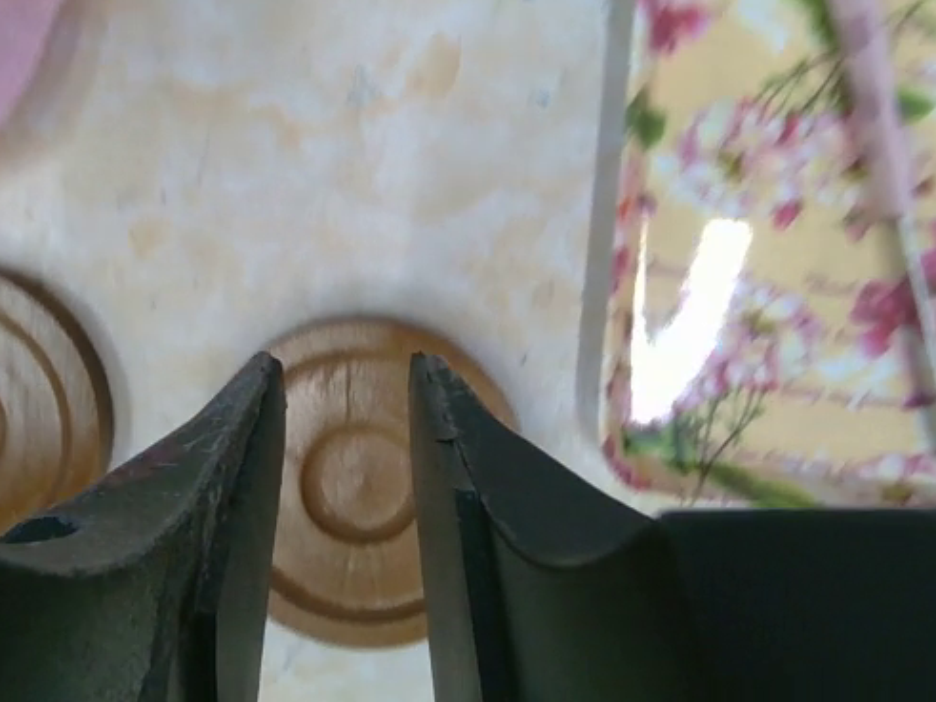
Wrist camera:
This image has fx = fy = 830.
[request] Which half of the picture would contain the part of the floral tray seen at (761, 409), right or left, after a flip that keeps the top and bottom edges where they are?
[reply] Left.
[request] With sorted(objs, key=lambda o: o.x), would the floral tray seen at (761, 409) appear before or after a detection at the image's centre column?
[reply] After.
